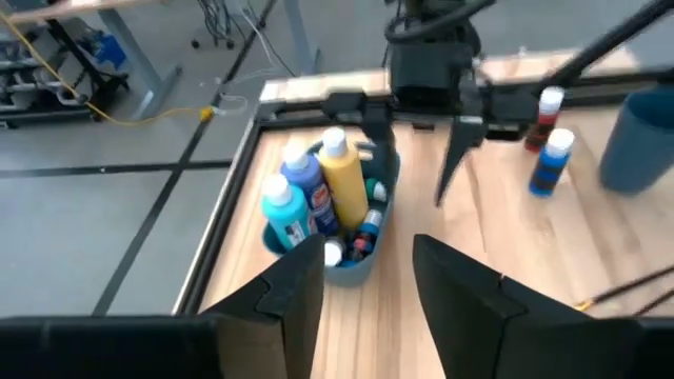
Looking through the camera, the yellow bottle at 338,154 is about 40.9 centimetres away.
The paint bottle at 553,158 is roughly 3.3 centimetres across.
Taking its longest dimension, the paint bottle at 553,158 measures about 10.1 centimetres.
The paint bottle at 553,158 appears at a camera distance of 43.7 centimetres.
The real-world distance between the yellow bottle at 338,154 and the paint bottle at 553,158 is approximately 27.9 centimetres.
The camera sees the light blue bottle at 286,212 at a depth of 37.7 centimetres.
